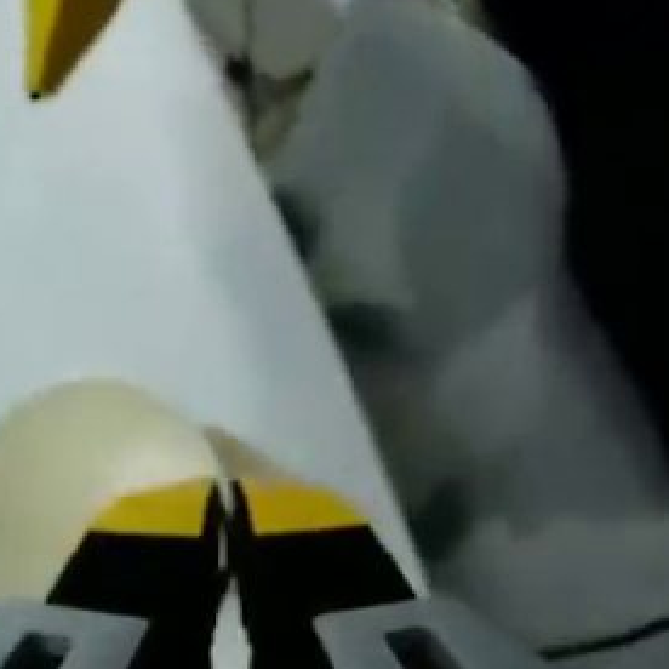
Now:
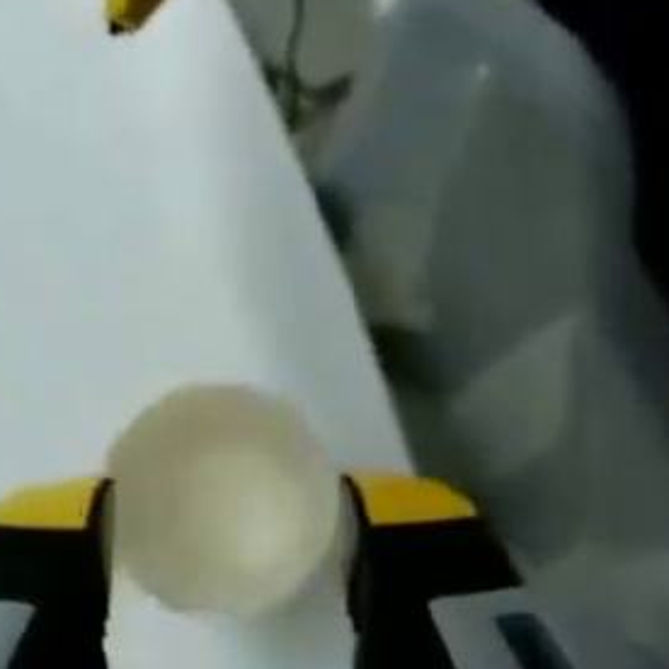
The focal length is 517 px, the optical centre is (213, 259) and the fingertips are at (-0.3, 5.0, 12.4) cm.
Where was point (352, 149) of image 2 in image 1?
[316, 142]
